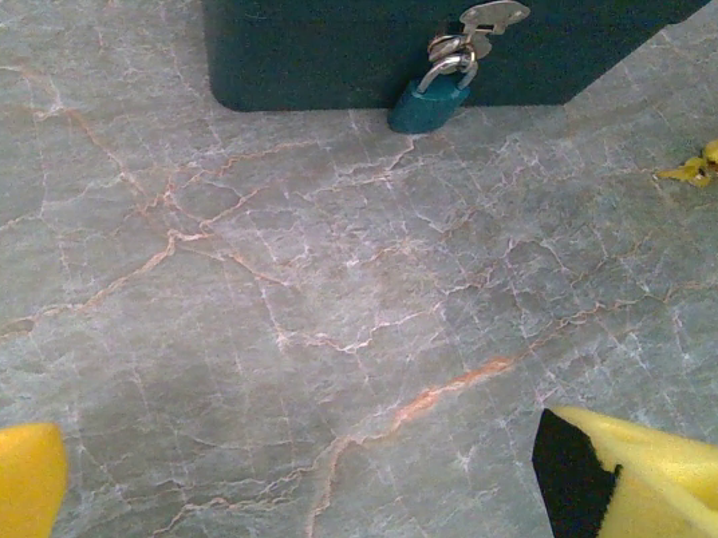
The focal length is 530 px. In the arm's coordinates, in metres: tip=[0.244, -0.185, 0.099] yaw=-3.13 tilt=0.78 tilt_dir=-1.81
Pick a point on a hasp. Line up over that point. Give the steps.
Hasp: at (489, 18)
Going straight down, the gripper lands at: (240, 420)
Error right in the image: about 0.068 m
Error up in the image: about 0.121 m
Image right, in the arm's axes = (cos(yaw), sin(yaw)) = (cos(-3.13), sin(-3.13)) = (-1.000, -0.012)
Image up, in the arm's axes = (-sin(yaw), cos(yaw)) = (0.012, -1.000)
Move = error right * image right + error up * image up = 0.068 * (-1.000, -0.012) + 0.121 * (0.012, -1.000) = (-0.067, -0.122) m
Goal = tip + move = (0.244, -0.185) + (-0.067, -0.122) = (0.177, -0.307) m
Length of the move = sqrt((-0.067)^2 + (-0.122)^2) = 0.139 m
Already lined up (within 0.02 m)? 0.139 >= 0.02, so no
